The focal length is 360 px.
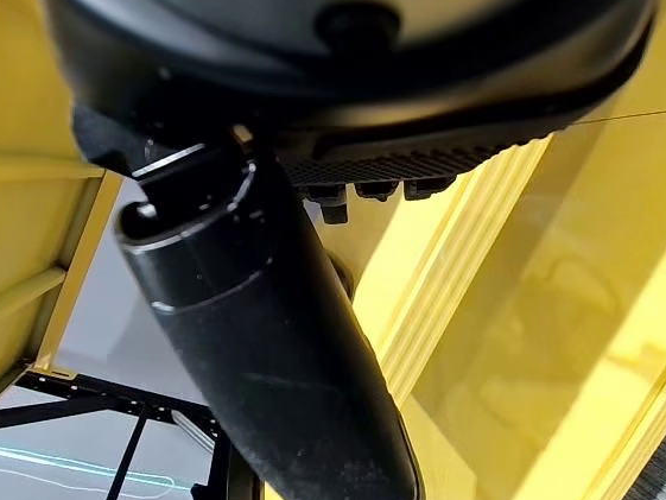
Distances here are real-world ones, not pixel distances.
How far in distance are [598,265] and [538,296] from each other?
92 mm

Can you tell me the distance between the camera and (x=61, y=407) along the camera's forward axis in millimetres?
641

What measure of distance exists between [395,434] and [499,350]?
22.92 inches

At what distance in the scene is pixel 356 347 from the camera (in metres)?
0.074

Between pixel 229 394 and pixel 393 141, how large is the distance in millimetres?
57

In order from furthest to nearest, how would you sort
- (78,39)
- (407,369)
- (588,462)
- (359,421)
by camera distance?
1. (588,462)
2. (407,369)
3. (359,421)
4. (78,39)

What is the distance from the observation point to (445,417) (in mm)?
648

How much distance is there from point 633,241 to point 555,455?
11.96 inches

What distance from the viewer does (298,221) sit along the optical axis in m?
0.066

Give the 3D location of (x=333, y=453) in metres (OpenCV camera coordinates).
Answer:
(0.000, 0.044, 0.075)

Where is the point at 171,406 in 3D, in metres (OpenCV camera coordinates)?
(-0.350, 0.340, 0.761)

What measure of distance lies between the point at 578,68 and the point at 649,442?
1.791 ft

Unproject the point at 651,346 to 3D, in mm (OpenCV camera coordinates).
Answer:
(380, 115, 420)

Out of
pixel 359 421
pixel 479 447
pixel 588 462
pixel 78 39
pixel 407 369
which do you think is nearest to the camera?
pixel 78 39

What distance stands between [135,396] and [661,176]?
98.4 centimetres

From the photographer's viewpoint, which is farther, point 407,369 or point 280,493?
point 407,369

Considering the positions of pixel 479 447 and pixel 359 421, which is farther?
pixel 479 447

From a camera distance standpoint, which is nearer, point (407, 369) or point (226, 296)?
point (226, 296)

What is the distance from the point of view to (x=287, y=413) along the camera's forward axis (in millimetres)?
70

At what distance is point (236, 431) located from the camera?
7.2cm

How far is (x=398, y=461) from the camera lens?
8.1cm

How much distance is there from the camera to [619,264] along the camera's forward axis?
18.77 inches

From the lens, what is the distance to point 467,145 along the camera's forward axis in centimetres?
7.0
